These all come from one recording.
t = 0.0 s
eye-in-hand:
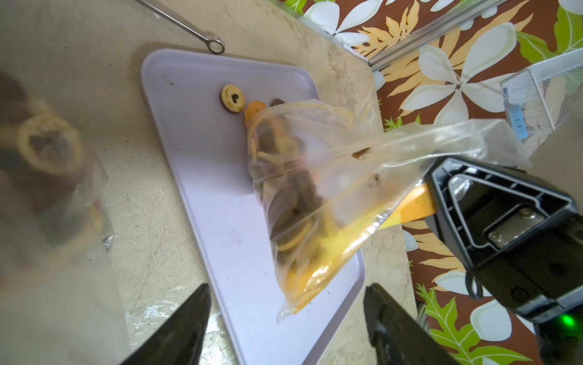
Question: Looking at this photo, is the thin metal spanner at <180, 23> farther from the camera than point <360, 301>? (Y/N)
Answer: N

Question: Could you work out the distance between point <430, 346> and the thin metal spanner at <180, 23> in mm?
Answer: 299 mm

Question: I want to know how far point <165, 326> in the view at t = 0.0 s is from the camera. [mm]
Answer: 69 mm

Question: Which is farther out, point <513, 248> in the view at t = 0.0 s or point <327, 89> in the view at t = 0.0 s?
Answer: point <327, 89> in the view at t = 0.0 s

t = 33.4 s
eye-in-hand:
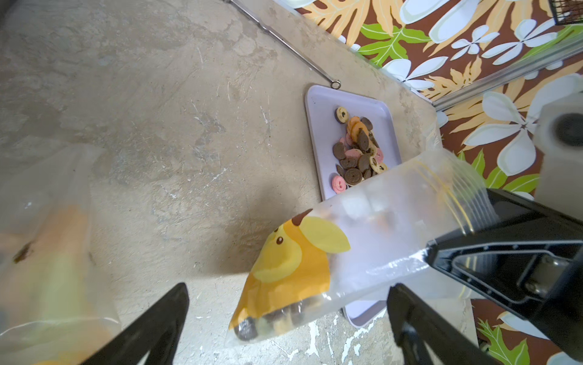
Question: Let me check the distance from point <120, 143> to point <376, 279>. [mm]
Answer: 258 mm

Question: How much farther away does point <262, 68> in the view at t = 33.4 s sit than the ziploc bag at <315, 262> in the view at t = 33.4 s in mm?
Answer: 155 mm

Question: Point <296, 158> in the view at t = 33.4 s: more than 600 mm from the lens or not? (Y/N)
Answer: N

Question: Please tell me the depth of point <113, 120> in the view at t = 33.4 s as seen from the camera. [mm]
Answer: 201 mm

